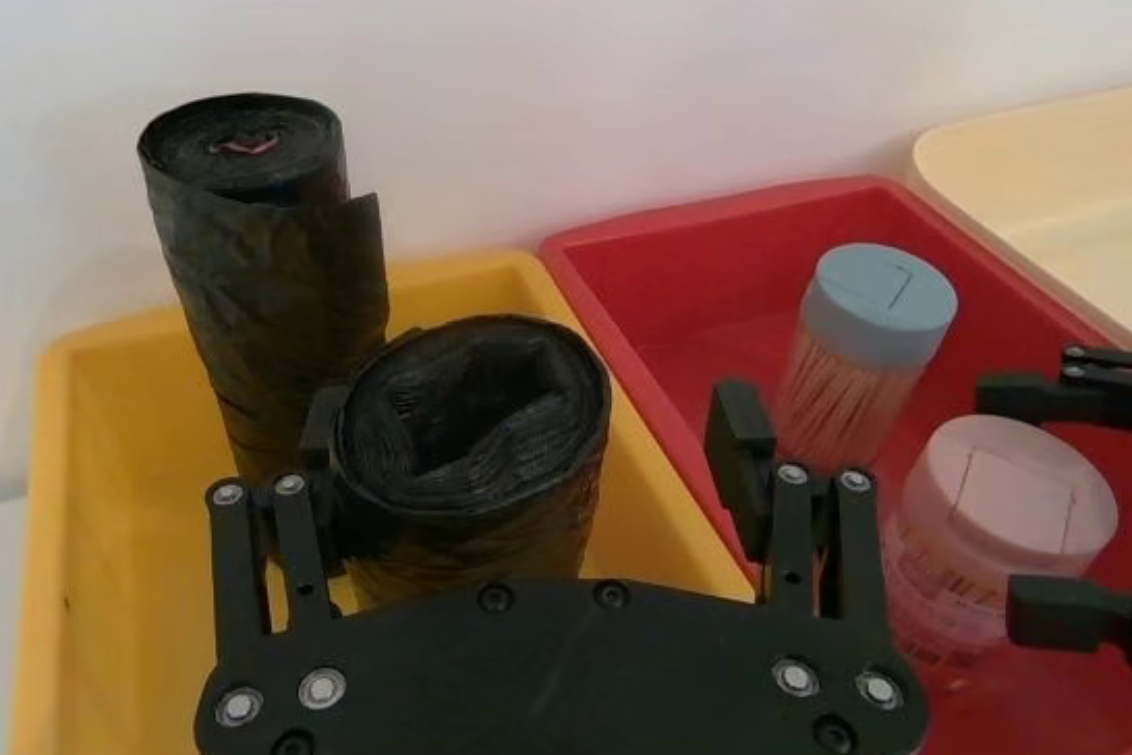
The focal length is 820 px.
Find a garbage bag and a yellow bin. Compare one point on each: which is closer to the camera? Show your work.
Garbage bag: at (270, 247), depth ≈ 18.9 cm
Yellow bin: at (127, 430), depth ≈ 28.4 cm
Comparison: 18.9 < 28.4
Answer: garbage bag
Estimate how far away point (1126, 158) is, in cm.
48.3
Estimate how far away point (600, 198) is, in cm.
34.4
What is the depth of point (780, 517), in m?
0.141
